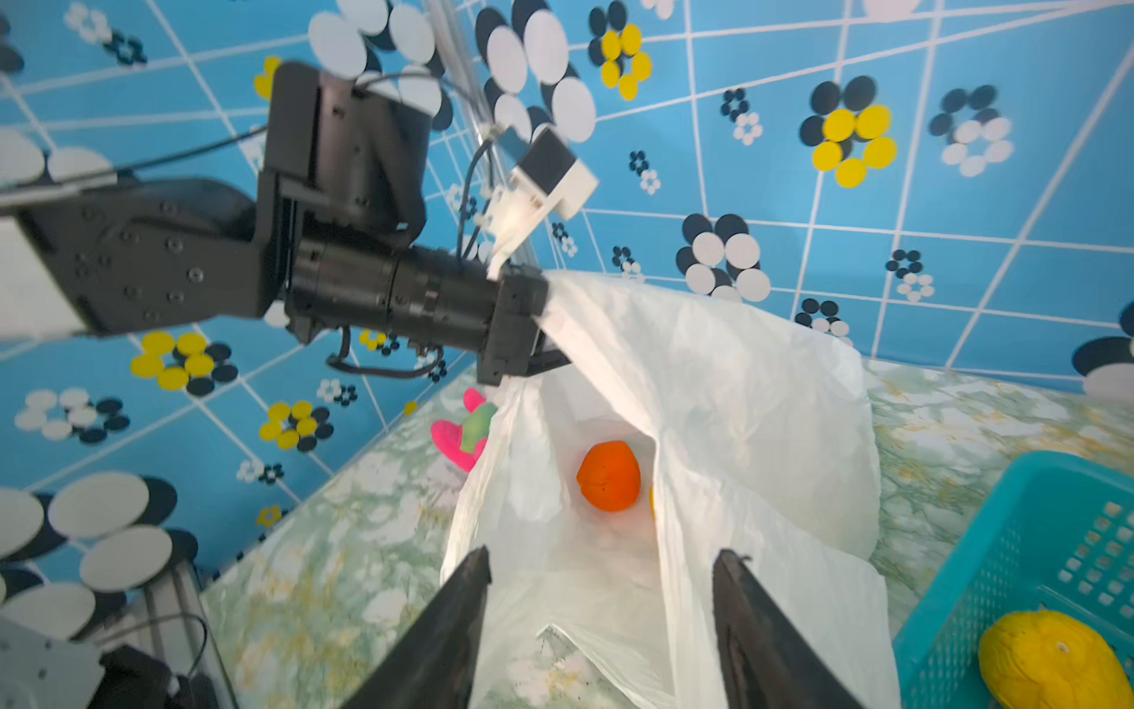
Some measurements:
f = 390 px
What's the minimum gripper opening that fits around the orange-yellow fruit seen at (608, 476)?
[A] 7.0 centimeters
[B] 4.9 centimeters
A
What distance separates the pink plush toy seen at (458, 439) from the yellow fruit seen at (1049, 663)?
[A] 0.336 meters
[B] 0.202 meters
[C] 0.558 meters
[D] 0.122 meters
C
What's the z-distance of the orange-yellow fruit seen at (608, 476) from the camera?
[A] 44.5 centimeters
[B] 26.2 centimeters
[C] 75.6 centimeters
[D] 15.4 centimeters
A
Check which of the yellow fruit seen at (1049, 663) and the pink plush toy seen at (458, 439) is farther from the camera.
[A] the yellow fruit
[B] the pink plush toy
B
